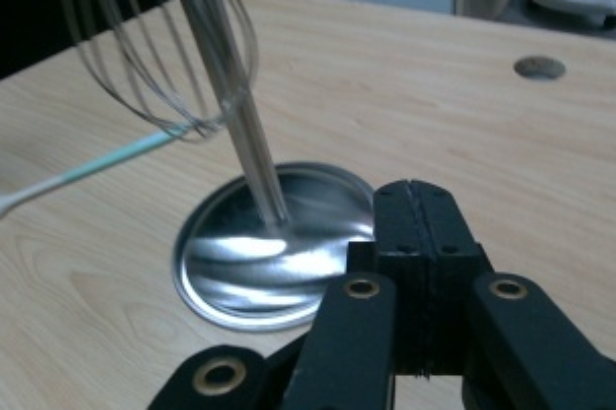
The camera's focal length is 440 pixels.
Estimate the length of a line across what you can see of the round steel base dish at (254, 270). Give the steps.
Actual size ≈ 13.7 cm
Edges: (211, 319), (327, 167)
Apparent size = √((327 - 211)² + (319 - 167)²) = 191 px
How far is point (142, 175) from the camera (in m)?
0.364
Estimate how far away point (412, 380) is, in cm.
22.4
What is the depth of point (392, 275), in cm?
7.9
